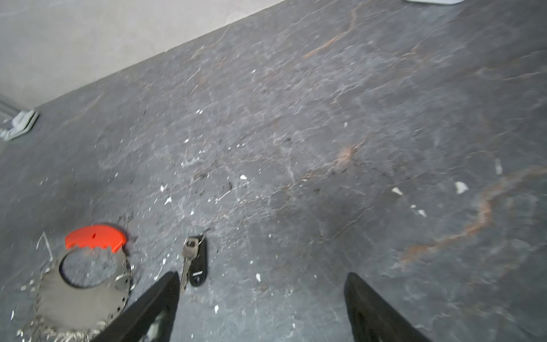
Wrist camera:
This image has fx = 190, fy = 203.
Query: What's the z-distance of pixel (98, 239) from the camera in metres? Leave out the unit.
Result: 0.267
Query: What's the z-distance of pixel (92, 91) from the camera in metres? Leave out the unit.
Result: 0.487
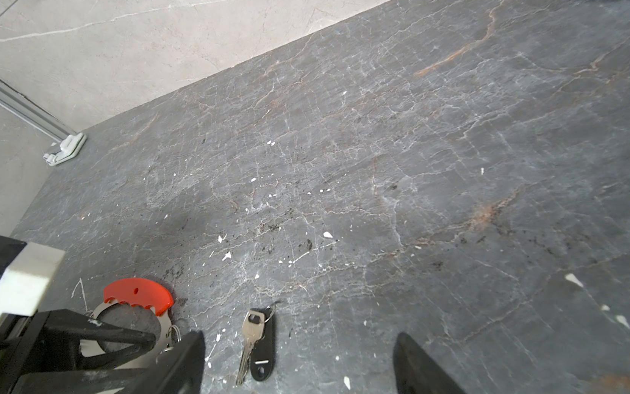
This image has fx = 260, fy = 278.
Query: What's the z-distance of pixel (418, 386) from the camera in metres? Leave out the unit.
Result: 0.073
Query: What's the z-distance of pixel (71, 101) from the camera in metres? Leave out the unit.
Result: 0.587
